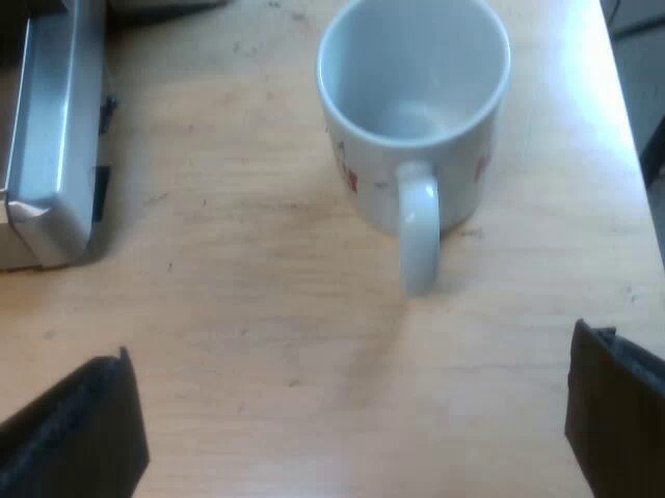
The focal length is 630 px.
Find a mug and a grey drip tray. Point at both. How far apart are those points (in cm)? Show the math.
Mug: pixel (413, 105), depth ~ 34.3 cm
Grey drip tray: pixel (56, 157), depth ~ 32.0 cm
Difference in the image plane ~ 18.4 cm
Depth difference = 34.3 - 32.0 = 2.3 cm
Distance = sqrt(difference in the image plane**2 + depth difference**2) = sqrt(18.4**2 + 2.3**2) = 18.5 cm
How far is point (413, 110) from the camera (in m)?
0.345
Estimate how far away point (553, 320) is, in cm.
31.0
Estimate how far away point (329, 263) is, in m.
0.336
